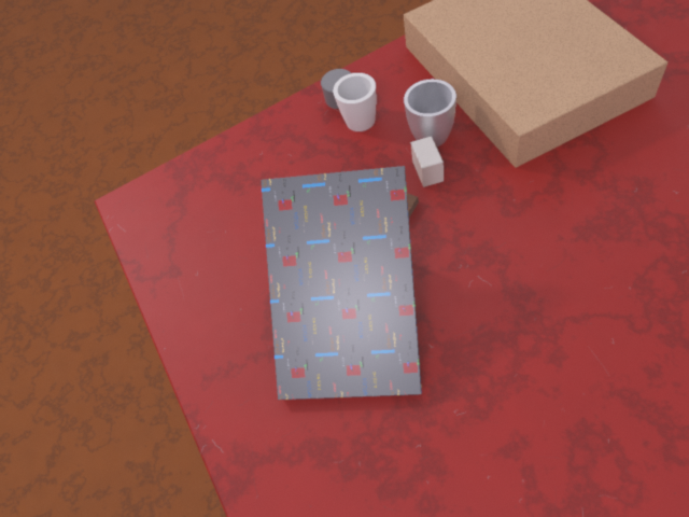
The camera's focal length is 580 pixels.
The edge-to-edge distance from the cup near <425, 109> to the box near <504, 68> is 23 mm.
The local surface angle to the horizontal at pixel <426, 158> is 1 deg.
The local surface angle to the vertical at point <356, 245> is 58 deg.
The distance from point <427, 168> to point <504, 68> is 148 mm.
